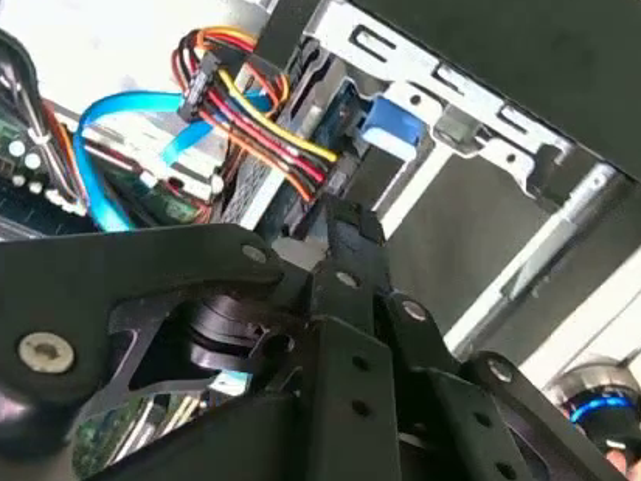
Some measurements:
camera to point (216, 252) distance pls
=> Close to 4.2 in.
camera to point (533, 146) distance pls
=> Close to 7.0 in.
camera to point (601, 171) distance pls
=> Close to 7.2 in.
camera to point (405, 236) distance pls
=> Close to 13.1 in.
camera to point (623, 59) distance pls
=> Close to 6.3 in.
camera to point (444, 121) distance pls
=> Close to 7.4 in.
